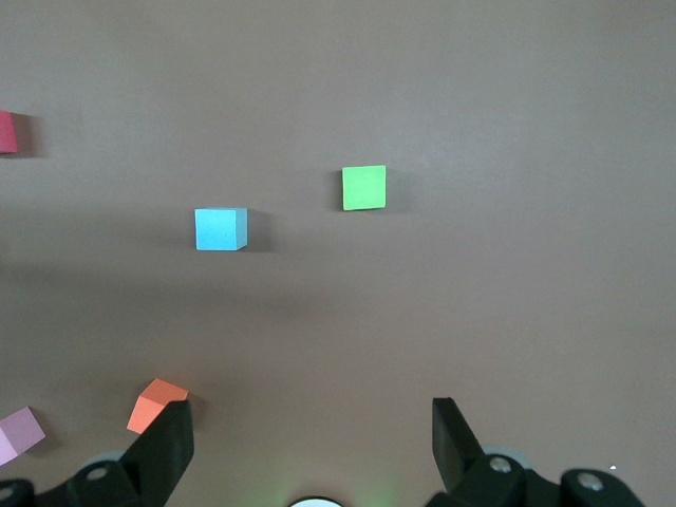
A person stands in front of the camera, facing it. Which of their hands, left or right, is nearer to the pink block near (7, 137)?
Right
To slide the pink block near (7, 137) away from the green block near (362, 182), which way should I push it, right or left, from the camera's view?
Left
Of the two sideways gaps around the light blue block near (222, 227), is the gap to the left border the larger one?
No
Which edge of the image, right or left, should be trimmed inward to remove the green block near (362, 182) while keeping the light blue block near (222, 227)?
Right
